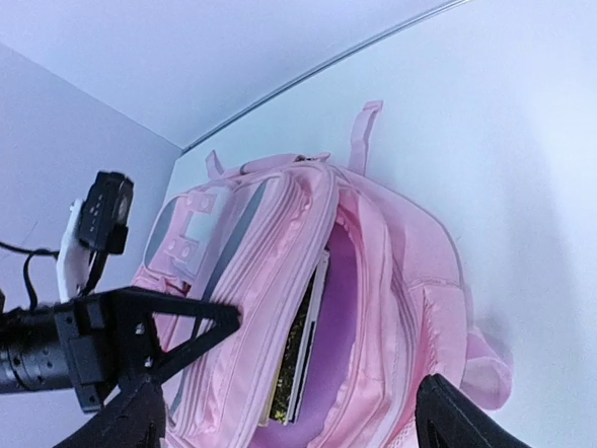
Which is further into the scene, the point at (86, 42) or the point at (492, 188)? Reply in plain English. -> The point at (86, 42) sits farther back.
Could you check which is nearer to the camera, the point at (545, 56) or the point at (383, 364)? Reply in plain English. -> The point at (383, 364), by the look of it.
From the camera, how far is the point at (238, 113), in mm? Reply in plain English. -> Depth: 706 mm.
Which one is more in the foreground, the point at (65, 393) or the point at (243, 214)? Reply in plain English. -> The point at (243, 214) is closer.
Tell me how far it is between the point at (545, 56) and the point at (383, 364). Give it in mm. Reply in plain English. -> I'd say 344 mm.
How long would a straight line from the point at (65, 393) to the point at (492, 188) be, in mm? Reply in plain English. -> I get 752 mm.
need distance the point at (238, 113) to the point at (243, 214)
Give it in mm. Reply in plain English. -> Approximately 502 mm.
